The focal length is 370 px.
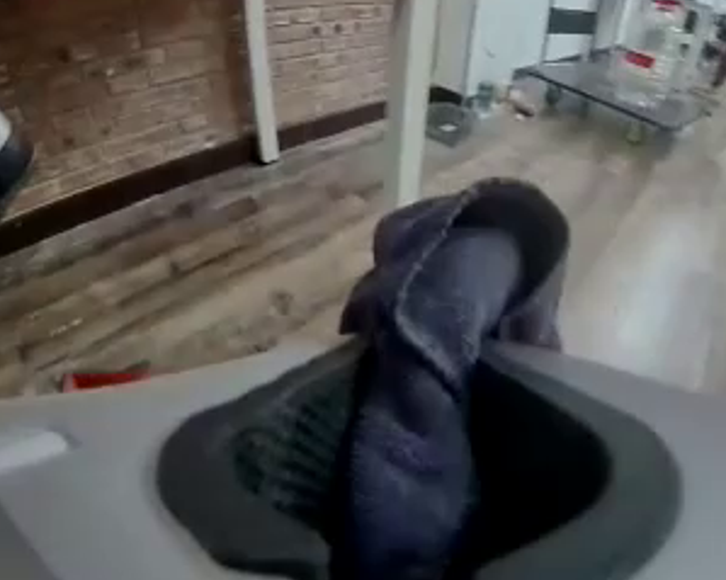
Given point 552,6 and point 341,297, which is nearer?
point 341,297

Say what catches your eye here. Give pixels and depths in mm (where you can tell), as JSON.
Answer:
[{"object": "cart", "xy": [586, 76], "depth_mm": 1515}, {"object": "cloth", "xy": [447, 338]}]

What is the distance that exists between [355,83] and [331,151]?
1.071ft

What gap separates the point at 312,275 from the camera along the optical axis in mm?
906

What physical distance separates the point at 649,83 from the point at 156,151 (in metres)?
2.010

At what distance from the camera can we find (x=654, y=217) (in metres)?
0.973

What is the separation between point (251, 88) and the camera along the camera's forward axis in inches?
41.96

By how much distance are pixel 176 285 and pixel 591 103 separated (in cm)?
220.1

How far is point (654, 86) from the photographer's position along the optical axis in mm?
1147

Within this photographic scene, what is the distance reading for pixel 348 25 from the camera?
1140 mm

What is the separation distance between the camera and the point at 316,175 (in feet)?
3.942

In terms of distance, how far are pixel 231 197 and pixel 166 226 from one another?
0.216m

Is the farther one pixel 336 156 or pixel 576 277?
pixel 336 156

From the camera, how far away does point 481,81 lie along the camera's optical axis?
145.2 centimetres

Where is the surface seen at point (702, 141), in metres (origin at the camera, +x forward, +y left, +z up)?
(1.330, -1.790, 0.649)

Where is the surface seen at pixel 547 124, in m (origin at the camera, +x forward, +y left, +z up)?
(1.468, -0.875, 0.745)

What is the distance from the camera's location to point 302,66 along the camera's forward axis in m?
1.154

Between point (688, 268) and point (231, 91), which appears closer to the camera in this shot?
point (688, 268)
